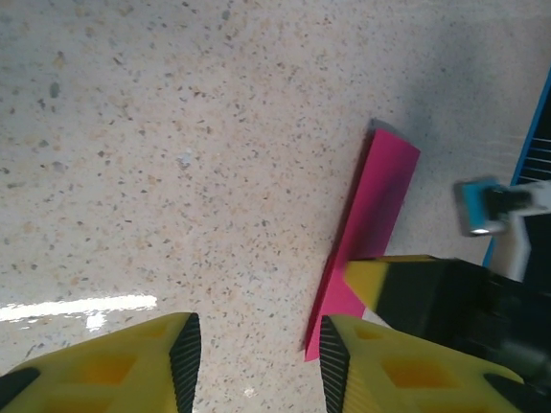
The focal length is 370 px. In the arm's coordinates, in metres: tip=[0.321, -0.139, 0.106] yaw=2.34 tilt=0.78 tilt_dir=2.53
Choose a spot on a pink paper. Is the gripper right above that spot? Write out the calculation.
Pink paper: pixel (392, 159)
Spot straight below the gripper: (102, 218)
Error right in the image ≈ 0.236 m
Error up in the image ≈ -0.015 m (measured in the arm's xy plane; from this camera angle, the point appears above the landing spot)
Image right, in the arm's axes = (cos(yaw), sin(yaw)) = (cos(2.34), sin(2.34)) = (-0.696, 0.718)
Image up, in the arm's axes = (-sin(yaw), cos(yaw)) = (-0.718, -0.696)
Move = error right × image right + error up × image up = 0.236 × (-0.696, 0.718) + (-0.015) × (-0.718, -0.696) = (-0.153, 0.180) m
New position = tip + move = (0.321, -0.139) + (-0.153, 0.180) = (0.168, 0.041) m
Distance to move = √((-0.153)² + 0.180²) = 0.236 m
Lined up (within 0.02 m)? 0.236 ≥ 0.02, so no
